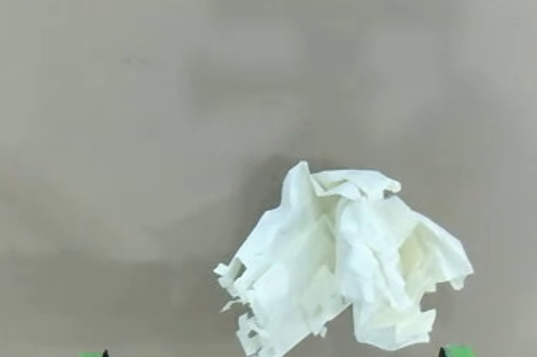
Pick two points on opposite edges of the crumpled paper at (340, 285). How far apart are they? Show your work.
Physical size: about 5.9 cm
Endpoints: (258, 223), (417, 344)
Size in the image = sqrt((417 - 258)^2 + (344 - 223)^2) = 200 px
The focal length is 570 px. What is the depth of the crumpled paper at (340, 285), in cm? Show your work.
Distance from the camera = focal length * physical size / size in the image = 570 * 5.9 / 200 = 16.8 cm
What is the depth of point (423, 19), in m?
0.17
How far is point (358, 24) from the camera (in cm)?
17.2
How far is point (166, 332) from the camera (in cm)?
19.5
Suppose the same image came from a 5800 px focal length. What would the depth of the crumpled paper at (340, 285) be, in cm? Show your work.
Distance from the camera = focal length * physical size / size in the image = 5800 * 5.9 / 200 = 171.1 cm
